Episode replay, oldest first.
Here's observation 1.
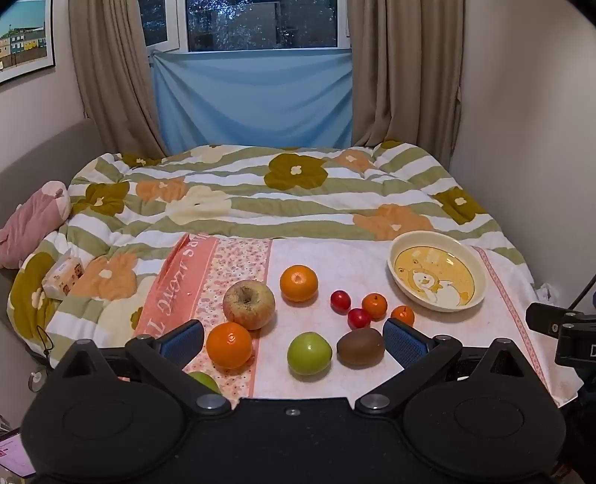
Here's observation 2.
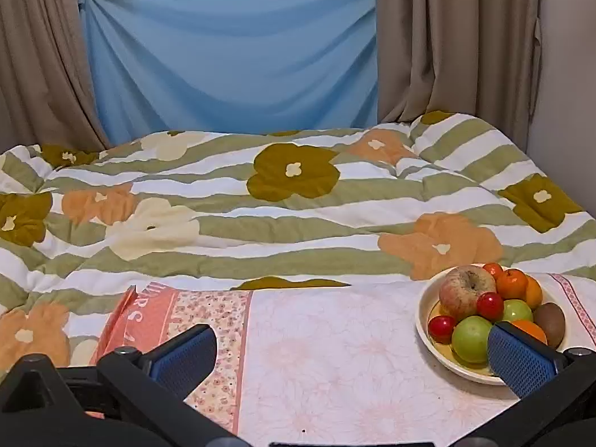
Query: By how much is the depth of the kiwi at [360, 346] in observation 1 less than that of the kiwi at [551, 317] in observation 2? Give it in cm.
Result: 12.8 centimetres
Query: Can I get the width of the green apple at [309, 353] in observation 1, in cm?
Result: 5.6 centimetres
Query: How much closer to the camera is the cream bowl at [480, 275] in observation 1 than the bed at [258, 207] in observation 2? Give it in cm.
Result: 63.1 centimetres
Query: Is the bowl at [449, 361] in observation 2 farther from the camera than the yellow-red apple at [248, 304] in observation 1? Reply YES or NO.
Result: YES
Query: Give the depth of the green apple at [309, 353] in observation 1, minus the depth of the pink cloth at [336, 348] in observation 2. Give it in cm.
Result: -17.1 centimetres
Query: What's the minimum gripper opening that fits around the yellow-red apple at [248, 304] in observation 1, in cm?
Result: 7.2 centimetres
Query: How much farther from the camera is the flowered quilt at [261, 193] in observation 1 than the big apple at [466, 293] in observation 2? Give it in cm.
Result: 54.8 centimetres
